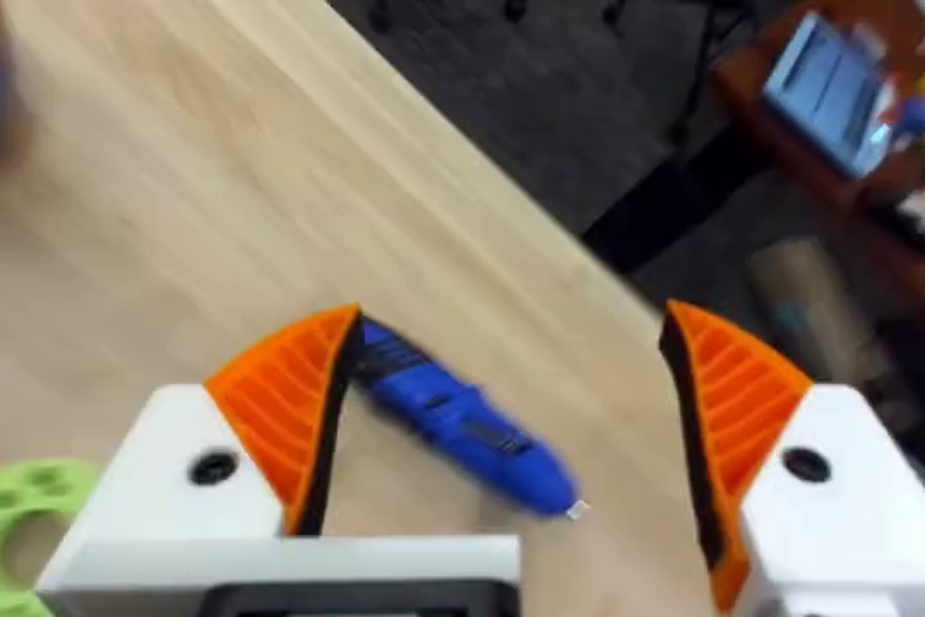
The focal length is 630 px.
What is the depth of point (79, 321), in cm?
37.4
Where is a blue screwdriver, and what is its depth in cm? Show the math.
Pixel: (437, 403)
Edge pixels: (446, 454), (485, 399)
Size in the image = sqrt((485 - 446)**2 + (454 - 399)**2) = 67 px
True size ~ 4.3 cm
Distance = focal length * true size / size in the image = 630 * 4.3 / 67 = 40.4 cm
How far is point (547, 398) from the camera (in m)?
0.491
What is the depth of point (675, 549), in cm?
48.3
